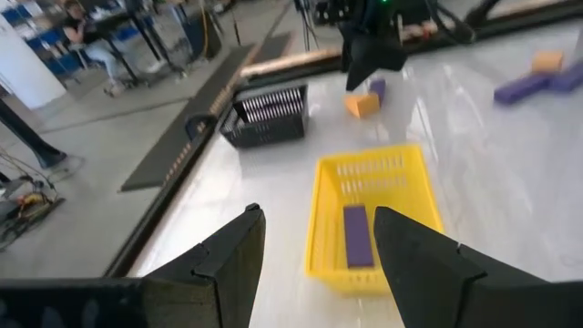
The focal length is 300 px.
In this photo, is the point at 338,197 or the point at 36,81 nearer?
the point at 338,197

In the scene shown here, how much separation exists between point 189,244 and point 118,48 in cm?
569.1

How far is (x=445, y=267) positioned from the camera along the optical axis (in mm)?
64

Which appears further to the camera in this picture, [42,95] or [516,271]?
[42,95]

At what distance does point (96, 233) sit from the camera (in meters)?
2.194

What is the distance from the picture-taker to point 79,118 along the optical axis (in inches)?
179.21

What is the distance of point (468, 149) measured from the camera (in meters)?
0.398

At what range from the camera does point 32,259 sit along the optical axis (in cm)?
219.5

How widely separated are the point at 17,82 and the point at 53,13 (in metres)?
1.272

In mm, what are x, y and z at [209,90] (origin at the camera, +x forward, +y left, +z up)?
(3714, 1064, 964)

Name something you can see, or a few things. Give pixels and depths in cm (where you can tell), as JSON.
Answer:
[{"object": "yellow basket", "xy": [332, 265]}, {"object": "purple bar", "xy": [357, 236], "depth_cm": 30.4}]

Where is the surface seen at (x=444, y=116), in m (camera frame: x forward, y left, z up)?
(0.467, -0.238, 0.081)

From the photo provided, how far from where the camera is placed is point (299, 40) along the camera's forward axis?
13.268 feet

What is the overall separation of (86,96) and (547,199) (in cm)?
671.4

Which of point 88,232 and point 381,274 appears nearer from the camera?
point 381,274

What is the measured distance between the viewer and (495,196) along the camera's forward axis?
0.331 meters

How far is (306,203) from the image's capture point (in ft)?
1.337

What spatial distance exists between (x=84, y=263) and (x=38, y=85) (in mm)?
4709
